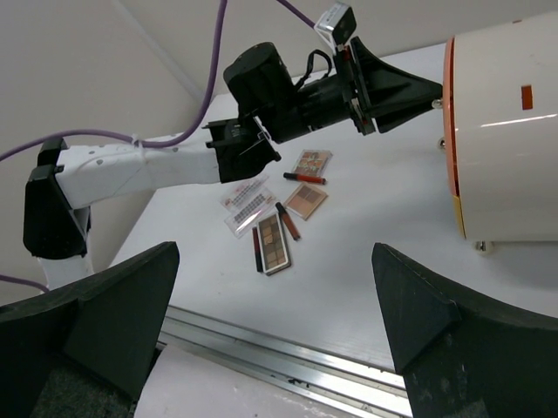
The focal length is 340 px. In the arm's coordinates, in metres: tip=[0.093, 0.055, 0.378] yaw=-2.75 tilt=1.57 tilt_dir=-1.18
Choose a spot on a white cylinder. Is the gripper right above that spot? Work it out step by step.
White cylinder: at (500, 83)
Going straight down, the gripper lands at: (434, 400)
Gap right in the picture ≈ 0.154 m
Gap up in the picture ≈ 0.198 m
Picture right, in the arm's axes = (cos(yaw), sin(yaw)) = (cos(-2.75), sin(-2.75)) = (-0.924, -0.382)
Picture up, in the arm's axes = (-sin(yaw), cos(yaw)) = (0.382, -0.924)
Move = gap right * picture right + gap up * picture up = 0.154 * (-0.924, -0.382) + 0.198 * (0.382, -0.924) = (-0.067, -0.242) m
Target = tip + move = (0.093, 0.055) + (-0.067, -0.242) = (0.026, -0.187) m
Length of the move = sqrt((-0.067)^2 + (-0.242)^2) = 0.251 m
Lined up (within 0.02 m)? 0.251 >= 0.02, so no
